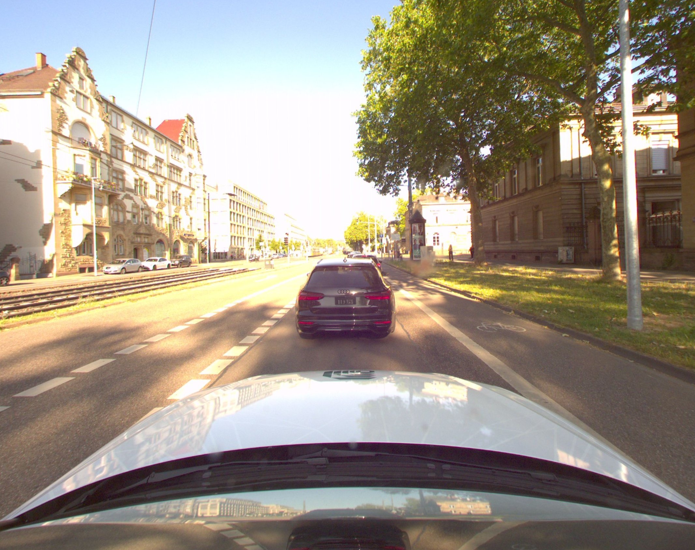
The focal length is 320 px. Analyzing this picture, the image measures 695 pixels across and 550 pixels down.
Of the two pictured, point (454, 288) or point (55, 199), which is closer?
point (454, 288)

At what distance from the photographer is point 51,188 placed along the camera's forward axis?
1062 inches

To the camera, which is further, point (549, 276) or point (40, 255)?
point (40, 255)

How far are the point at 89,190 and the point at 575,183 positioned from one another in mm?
40755

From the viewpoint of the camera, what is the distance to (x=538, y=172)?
2337cm

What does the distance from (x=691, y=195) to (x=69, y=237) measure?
42.9m

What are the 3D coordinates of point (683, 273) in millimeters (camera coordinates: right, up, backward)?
(12745, 88, -12117)

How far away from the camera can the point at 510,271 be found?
54.4 ft

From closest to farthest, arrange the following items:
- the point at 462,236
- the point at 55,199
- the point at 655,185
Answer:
the point at 655,185, the point at 55,199, the point at 462,236

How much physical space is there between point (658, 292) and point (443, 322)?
5959mm

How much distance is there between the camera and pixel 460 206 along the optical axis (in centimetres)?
6263

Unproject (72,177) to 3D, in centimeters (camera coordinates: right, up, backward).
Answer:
(-2546, 894, -2838)

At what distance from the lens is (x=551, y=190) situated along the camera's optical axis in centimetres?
2142

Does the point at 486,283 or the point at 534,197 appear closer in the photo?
the point at 486,283

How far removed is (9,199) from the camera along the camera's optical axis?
27.1m

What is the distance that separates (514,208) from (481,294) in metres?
19.8

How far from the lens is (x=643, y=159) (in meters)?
20.2

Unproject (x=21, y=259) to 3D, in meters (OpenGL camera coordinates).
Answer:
(-28.55, 1.38, -27.39)

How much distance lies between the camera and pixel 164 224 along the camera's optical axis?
1728 inches

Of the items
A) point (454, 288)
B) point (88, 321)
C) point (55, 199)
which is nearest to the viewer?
point (88, 321)

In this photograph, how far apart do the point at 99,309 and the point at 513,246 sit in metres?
28.2

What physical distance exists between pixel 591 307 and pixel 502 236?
24084 millimetres

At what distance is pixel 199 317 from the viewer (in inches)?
306
